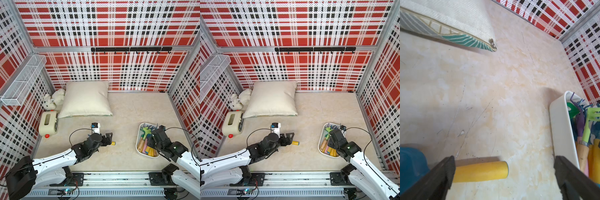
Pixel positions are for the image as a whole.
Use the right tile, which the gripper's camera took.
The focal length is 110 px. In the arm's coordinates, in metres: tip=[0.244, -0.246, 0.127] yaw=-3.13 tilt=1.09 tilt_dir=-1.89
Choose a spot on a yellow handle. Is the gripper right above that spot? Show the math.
Yellow handle: at (480, 171)
Spot straight below the gripper: (468, 165)
Gap right in the picture ≈ 0.020 m
Gap up in the picture ≈ -0.008 m
Picture right, in the arm's axes = (cos(yaw), sin(yaw)) = (cos(-3.13), sin(-3.13)) = (-1.000, -0.012)
Picture up, in the arm's axes = (-sin(yaw), cos(yaw)) = (0.012, -1.000)
Move = gap right × picture right + gap up × picture up = 0.020 × (-1.000, -0.012) + (-0.008) × (0.012, -1.000) = (-0.020, 0.008) m
Target = tip + move = (0.244, -0.246) + (-0.020, 0.008) = (0.224, -0.238) m
Distance to move = √((-0.020)² + 0.008²) = 0.022 m
Lined up (within 0.02 m)? 0.022 ≥ 0.02, so no
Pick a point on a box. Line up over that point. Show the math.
Box: at (560, 121)
Spot straight below the gripper: (468, 165)
Gap right in the picture ≈ 0.223 m
Gap up in the picture ≈ 0.097 m
Picture right, in the arm's axes = (cos(yaw), sin(yaw)) = (cos(-3.13), sin(-3.13)) = (-1.000, -0.012)
Picture up, in the arm's axes = (-sin(yaw), cos(yaw)) = (0.012, -1.000)
Move = gap right × picture right + gap up × picture up = 0.223 × (-1.000, -0.012) + 0.097 × (0.012, -1.000) = (-0.222, -0.100) m
Target = tip + move = (0.244, -0.246) + (-0.222, -0.100) = (0.022, -0.346) m
Distance to move = √((-0.222)² + (-0.100)²) = 0.243 m
Lined up before moving (within 0.02 m)? 0.243 ≥ 0.02, so no
